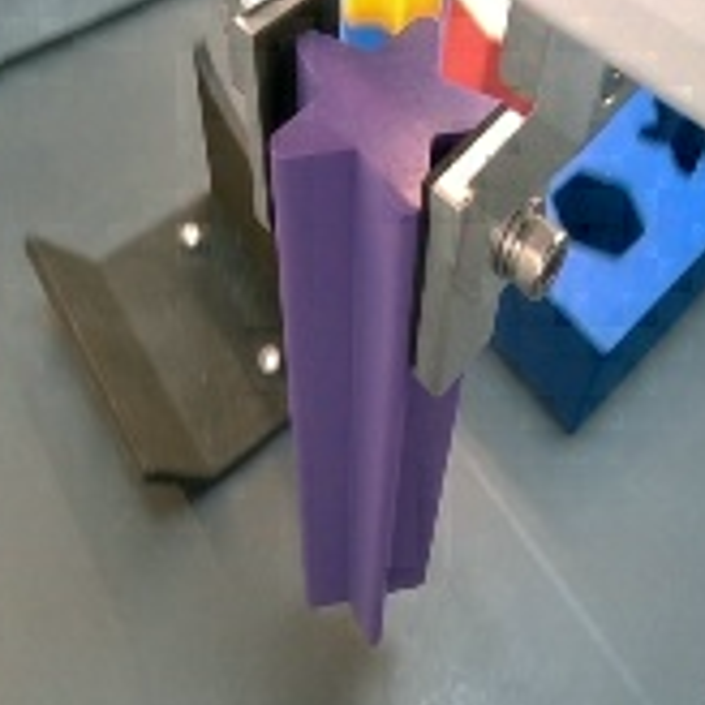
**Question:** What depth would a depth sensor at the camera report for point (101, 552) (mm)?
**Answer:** 283 mm

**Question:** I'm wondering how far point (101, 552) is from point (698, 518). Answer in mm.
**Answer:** 265 mm

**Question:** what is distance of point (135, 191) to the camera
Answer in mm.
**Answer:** 382 mm

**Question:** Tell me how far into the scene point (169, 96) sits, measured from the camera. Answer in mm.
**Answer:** 421 mm

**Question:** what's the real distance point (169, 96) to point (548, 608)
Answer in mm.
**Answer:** 315 mm

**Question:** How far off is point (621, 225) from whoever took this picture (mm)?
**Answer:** 333 mm

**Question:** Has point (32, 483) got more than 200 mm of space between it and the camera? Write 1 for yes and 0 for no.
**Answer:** 1

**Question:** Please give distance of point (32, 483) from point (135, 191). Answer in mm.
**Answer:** 143 mm

